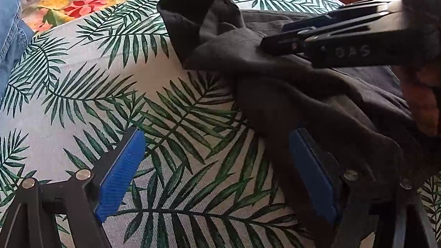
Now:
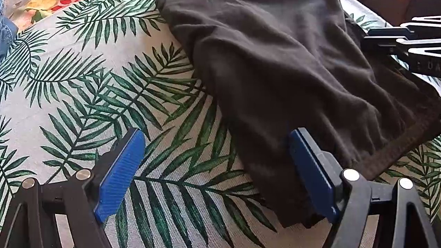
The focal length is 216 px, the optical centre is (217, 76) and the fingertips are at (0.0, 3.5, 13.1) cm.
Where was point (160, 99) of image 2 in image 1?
[200, 131]
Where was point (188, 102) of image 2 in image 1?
[230, 135]
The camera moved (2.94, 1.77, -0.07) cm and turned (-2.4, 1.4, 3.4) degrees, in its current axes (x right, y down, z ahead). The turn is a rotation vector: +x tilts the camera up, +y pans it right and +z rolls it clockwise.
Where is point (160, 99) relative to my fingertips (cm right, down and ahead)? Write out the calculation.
In image 1: (200, 131)
Lens distortion: small
With the camera's turn undone = (200, 131) rotated by (2.4, -1.4, -3.4) degrees = (198, 123)
Parallax in x = 198 − 160 = 38 px
Pixels from centre = 198 − 217 = -19 px
Depth = (focal length × move right − pixels from centre × move ahead) ÷ parallax = (216 × 2.94 − (-19) × (-0.07)) ÷ 38 = (635.04 − 1.33) ÷ 38 = 633.71 ÷ 38 = 16.7 cm
Right of the camera = (x − centre x) × depth ÷ focal length = (160 − 217) × 16.7 ÷ 216 = -4.4 cm
Down from the camera = (y − centre y) × depth ÷ focal length = (99 − 76) × 16.7 ÷ 216 = 1.8 cm
Offset = (right, down, depth) − fingertips = (-4.4, 1.8, 16.7) − (0.0, 3.5, 13.1) = (-4.4, -1.7, 3.6) cm
Between the fingers? no
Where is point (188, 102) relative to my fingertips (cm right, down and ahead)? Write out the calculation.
In image 1: (230, 135)
Lens distortion: small
With the camera's turn undone = (230, 135) rotated by (2.4, -1.4, -3.4) degrees = (228, 125)
Parallax in x = 228 − 188 = 40 px
Pixels from centre = 228 − 217 = 11 px
Depth = (focal length × move right − pixels from centre × move ahead) ÷ parallax = (216 × 2.94 − 11 × (-0.07)) ÷ 40 = (635.04 − (-0.77)) ÷ 40 = 635.81 ÷ 40 = 15.9 cm
Right of the camera = (x − centre x) × depth ÷ focal length = (188 − 217) × 15.9 ÷ 216 = -2.1 cm
Down from the camera = (y − centre y) × depth ÷ focal length = (102 − 76) × 15.9 ÷ 216 = 1.9 cm
Offset = (right, down, depth) − fingertips = (-2.1, 1.9, 15.9) − (0.0, 3.5, 13.1) = (-2.1, -1.6, 2.8) cm
Between the fingers? no
